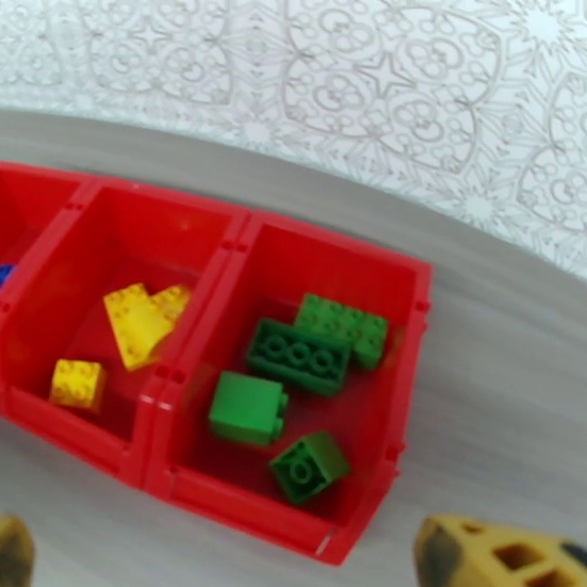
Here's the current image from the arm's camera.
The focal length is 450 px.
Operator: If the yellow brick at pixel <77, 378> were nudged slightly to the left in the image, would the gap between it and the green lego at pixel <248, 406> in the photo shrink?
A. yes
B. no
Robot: B
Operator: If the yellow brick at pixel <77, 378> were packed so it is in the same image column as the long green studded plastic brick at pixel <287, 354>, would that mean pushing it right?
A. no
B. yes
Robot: B
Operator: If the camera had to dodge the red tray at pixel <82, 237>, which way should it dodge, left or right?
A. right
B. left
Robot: A
